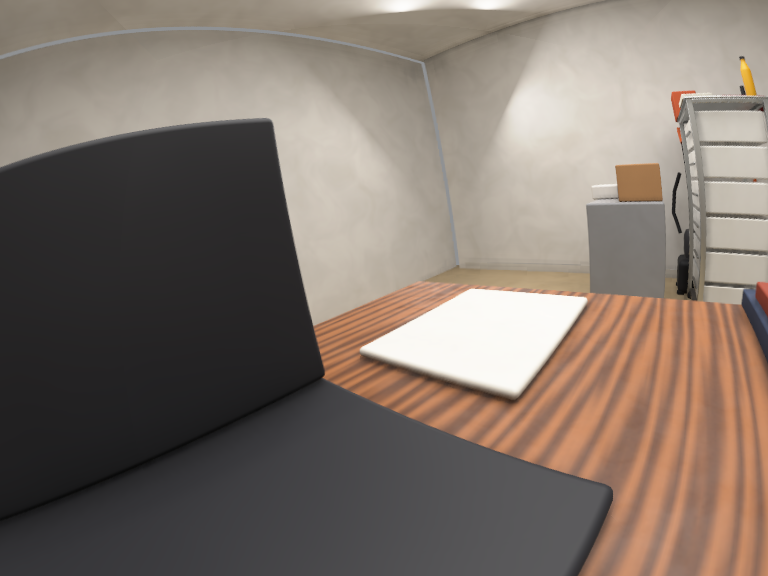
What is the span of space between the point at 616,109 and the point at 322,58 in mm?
2800

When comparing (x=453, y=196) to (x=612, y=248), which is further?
(x=453, y=196)

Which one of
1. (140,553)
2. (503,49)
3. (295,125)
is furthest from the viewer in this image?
(503,49)

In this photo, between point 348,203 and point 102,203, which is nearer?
point 102,203

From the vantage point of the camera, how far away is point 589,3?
1.95 meters

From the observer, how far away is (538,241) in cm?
328.8

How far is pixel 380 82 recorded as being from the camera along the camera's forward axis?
3.19m

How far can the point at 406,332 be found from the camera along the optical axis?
43.0 cm

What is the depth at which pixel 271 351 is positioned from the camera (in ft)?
0.94

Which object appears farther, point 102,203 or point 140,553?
point 102,203

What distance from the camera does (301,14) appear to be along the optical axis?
208.8cm

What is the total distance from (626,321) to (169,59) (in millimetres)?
2957

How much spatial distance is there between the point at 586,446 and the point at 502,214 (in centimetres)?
363.6

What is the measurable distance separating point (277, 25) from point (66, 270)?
10.111 ft

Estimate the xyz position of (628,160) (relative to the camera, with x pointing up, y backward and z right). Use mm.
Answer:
(1159, -2344, 2222)

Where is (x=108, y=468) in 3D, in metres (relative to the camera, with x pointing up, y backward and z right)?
(-0.146, -0.179, -0.222)

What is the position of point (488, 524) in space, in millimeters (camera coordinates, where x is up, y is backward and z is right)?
(-120, -136, 53)

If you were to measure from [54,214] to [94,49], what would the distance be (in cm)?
273.6

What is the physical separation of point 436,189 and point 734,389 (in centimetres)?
396.5

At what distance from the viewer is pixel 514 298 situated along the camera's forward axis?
0.48 meters

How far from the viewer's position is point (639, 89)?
201.4cm

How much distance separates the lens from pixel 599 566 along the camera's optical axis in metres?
0.10

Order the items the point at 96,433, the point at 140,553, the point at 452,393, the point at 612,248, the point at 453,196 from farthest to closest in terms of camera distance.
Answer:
1. the point at 453,196
2. the point at 612,248
3. the point at 452,393
4. the point at 96,433
5. the point at 140,553
